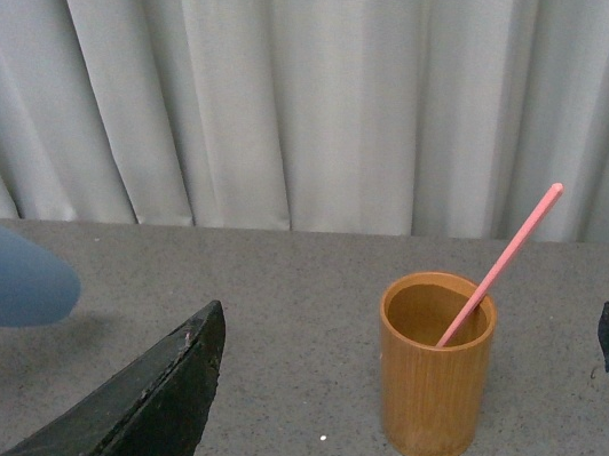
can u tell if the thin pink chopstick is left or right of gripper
right
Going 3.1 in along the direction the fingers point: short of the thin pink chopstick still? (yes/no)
yes
